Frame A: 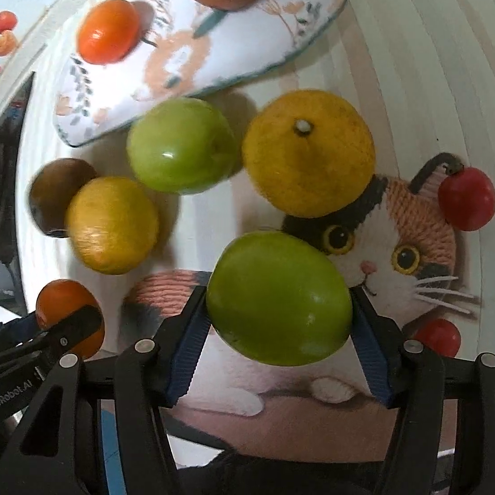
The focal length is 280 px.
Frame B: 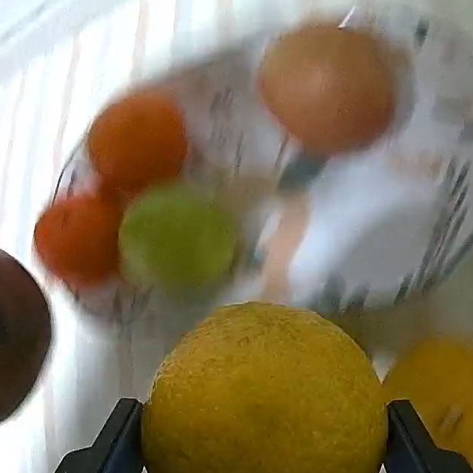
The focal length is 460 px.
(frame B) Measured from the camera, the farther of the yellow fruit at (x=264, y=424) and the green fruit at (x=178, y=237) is the green fruit.
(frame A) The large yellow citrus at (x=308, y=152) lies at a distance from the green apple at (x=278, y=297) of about 5.1 cm.
